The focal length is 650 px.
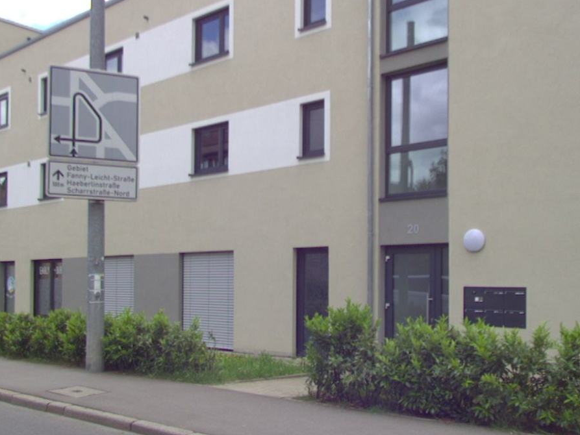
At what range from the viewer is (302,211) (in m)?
14.6

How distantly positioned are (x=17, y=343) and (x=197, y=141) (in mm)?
6943

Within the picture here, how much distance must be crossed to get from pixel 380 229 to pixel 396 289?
48.3 inches

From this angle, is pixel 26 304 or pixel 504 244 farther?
pixel 26 304

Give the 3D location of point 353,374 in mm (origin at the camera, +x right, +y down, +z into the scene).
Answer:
(770, 1870, 7831)

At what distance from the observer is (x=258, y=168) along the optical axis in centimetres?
1552

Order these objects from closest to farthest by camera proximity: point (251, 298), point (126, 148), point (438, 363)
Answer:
point (438, 363) → point (126, 148) → point (251, 298)

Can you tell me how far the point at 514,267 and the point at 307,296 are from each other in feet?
16.1

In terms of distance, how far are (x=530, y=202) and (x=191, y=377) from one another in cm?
645

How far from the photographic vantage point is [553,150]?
11230 mm

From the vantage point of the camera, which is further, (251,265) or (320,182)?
(251,265)

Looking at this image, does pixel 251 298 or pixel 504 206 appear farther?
pixel 251 298

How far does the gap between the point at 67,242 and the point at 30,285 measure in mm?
2714

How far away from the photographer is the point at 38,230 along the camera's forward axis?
71.5 ft

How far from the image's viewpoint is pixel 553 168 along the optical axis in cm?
1118

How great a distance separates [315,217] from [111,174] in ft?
16.4

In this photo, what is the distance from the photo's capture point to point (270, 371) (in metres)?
10.6

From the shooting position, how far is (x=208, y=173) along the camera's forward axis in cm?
1682

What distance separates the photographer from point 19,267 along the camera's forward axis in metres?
22.5

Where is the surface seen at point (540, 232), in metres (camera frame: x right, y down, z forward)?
(4.28, 0.26, 11.23)

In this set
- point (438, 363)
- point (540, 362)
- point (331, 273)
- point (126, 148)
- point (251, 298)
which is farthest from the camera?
point (251, 298)

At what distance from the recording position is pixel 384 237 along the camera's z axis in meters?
13.1

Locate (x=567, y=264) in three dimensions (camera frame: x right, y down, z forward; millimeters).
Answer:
(4615, 770, 10891)
